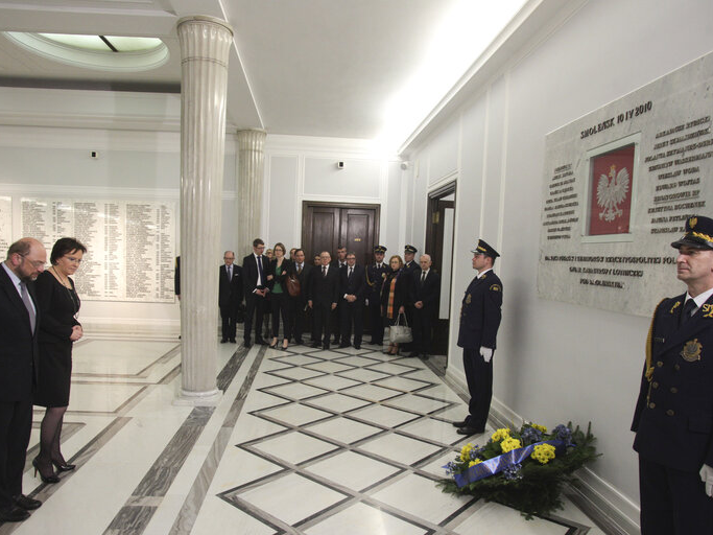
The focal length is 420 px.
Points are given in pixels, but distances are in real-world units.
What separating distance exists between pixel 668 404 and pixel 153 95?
7346 mm

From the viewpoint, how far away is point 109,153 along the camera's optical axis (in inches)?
292

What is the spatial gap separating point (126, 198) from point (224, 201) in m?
1.72

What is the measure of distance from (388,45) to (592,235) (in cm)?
297

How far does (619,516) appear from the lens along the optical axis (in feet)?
7.59

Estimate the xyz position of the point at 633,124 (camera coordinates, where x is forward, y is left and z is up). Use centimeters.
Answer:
(237, -153, 79)

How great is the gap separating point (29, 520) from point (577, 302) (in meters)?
3.39

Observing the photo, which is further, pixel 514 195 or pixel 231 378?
pixel 231 378

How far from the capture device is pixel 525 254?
3.52 m

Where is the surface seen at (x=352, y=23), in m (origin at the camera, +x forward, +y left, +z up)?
(3.98, 0.05, 2.31)

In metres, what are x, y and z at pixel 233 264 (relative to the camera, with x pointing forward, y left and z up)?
(6.82, 2.03, 0.04)

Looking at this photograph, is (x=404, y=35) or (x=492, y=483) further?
(x=404, y=35)

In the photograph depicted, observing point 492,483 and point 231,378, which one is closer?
point 492,483

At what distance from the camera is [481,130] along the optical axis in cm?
458

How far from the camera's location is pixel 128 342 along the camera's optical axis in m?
6.48

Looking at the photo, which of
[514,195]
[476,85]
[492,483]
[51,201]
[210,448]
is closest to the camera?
[492,483]

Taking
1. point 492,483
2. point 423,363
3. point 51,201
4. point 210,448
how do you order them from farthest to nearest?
point 51,201
point 423,363
point 210,448
point 492,483

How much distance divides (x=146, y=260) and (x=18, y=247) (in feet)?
19.1

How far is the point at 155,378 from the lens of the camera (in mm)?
4688

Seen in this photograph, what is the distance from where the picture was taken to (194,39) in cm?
373

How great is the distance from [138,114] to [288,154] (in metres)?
2.59

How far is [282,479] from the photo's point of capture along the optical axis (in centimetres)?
268

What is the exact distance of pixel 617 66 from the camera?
2.55 meters
